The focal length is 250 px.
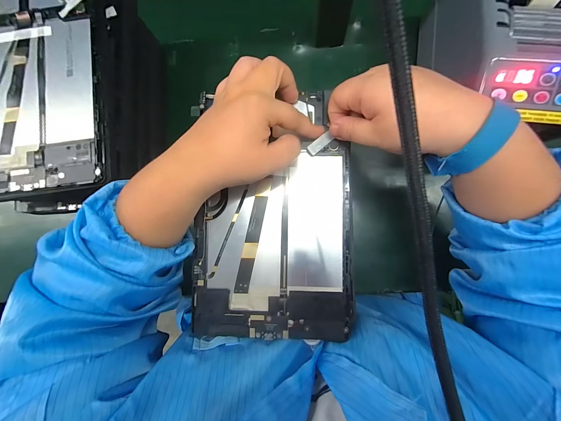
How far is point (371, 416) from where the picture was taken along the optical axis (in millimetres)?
164

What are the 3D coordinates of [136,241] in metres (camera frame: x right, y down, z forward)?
(-0.114, 0.024, 0.195)

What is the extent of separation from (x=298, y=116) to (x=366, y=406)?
22.3cm

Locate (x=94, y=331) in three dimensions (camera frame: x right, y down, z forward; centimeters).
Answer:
(-15.6, 10.1, 20.6)

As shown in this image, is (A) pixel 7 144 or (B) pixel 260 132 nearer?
(B) pixel 260 132

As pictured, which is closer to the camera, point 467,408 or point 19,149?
point 467,408

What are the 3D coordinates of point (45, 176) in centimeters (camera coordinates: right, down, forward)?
(-22.8, -3.3, 23.9)

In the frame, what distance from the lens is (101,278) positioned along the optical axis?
0.18 m

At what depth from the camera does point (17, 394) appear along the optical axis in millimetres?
167

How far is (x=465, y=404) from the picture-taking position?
16.9cm

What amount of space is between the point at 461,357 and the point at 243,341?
0.19 metres

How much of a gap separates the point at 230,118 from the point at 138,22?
9.38 inches

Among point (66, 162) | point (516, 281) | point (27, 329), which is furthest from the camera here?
point (66, 162)

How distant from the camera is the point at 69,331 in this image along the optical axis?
0.634ft

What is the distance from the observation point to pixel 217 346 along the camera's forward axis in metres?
0.22

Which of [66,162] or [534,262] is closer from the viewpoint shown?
[534,262]

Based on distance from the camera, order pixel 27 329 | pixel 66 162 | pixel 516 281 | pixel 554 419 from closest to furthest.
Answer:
pixel 554 419
pixel 27 329
pixel 516 281
pixel 66 162

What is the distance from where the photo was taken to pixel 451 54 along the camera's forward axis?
256 mm

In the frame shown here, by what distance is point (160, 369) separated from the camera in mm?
193

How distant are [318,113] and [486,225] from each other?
17.0 cm

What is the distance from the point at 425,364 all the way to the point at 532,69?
25.7 cm

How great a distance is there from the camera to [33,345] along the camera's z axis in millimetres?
172

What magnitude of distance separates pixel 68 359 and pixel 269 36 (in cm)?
43.8
